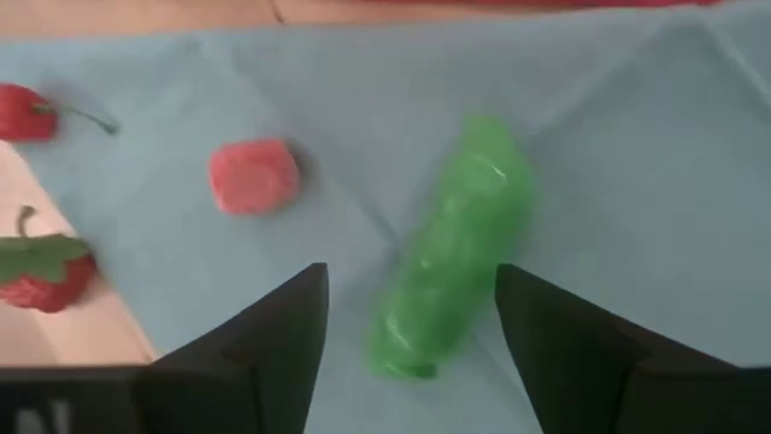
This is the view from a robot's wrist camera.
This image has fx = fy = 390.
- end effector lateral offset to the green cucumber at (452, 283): 0.01 m to the right.
